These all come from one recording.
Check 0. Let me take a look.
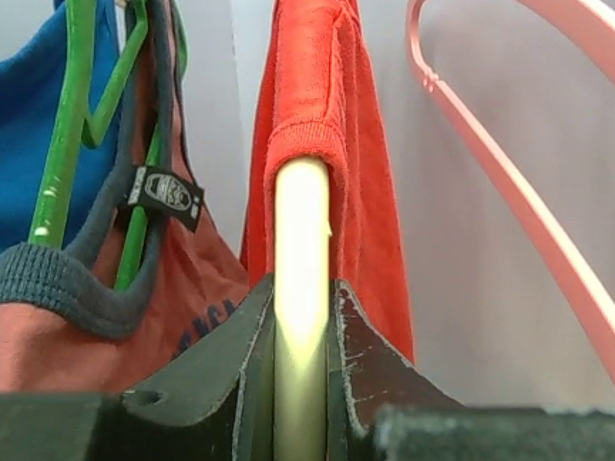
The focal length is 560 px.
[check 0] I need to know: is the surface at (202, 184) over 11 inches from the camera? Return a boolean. True
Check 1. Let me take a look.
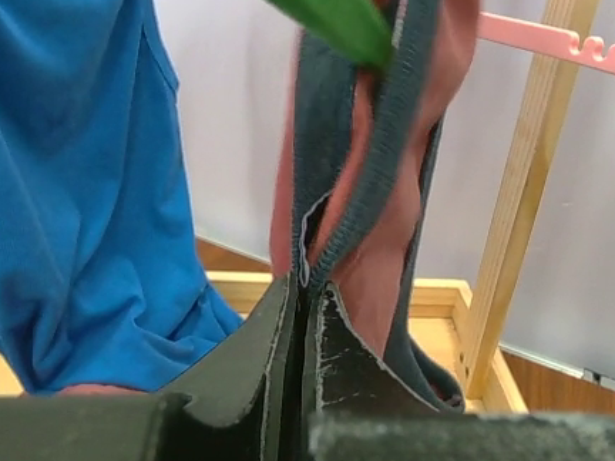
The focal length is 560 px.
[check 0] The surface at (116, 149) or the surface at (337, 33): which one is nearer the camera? the surface at (337, 33)
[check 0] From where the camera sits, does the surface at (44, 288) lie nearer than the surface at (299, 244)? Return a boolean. False
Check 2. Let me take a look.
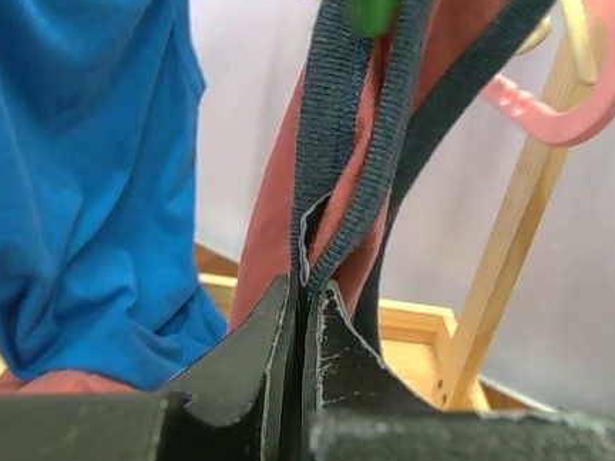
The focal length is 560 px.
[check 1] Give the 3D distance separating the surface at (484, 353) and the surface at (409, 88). Roughly 18.0 inches in a straight line.
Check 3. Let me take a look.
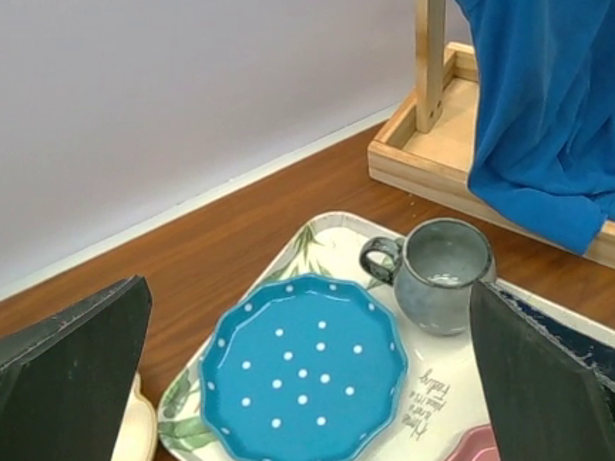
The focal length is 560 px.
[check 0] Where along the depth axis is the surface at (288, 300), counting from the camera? Approximately 4.5 inches.
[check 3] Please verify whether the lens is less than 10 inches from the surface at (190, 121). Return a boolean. False
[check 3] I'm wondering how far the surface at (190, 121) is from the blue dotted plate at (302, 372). Roughly 12.9 inches.
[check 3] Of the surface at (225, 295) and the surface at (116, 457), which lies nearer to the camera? The surface at (116, 457), it seems.
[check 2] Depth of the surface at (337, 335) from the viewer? I'd estimate 4.1 inches.
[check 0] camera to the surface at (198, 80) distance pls Somewhere near 24.2 inches.
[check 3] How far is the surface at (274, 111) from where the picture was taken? I'd say 28.3 inches.
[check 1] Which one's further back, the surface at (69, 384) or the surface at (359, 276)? The surface at (69, 384) is further.
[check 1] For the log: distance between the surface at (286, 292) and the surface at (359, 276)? My estimate is 0.9 inches.
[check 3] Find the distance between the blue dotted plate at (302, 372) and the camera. Depth: 21.0 inches.
